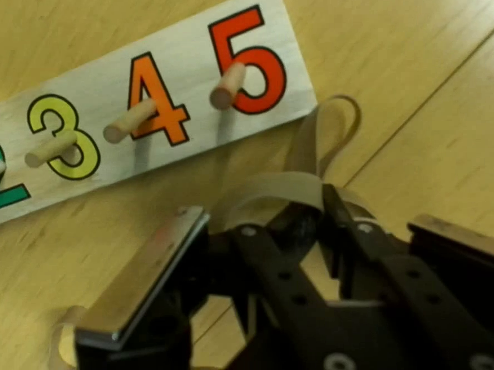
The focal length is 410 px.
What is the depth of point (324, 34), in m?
0.168
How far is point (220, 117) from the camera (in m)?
0.175
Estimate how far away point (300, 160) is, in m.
0.182
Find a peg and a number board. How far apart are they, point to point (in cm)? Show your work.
Peg: at (142, 110), depth ≈ 16.4 cm
Number board: at (167, 69), depth ≈ 17.0 cm
Gap across the image ≈ 2.0 cm
Depth gap = 17.0 − 16.4 = 0.6 cm
Distance = √(gap across the image² + depth gap²) = √(2.0² + 0.6²) = 2.1 cm
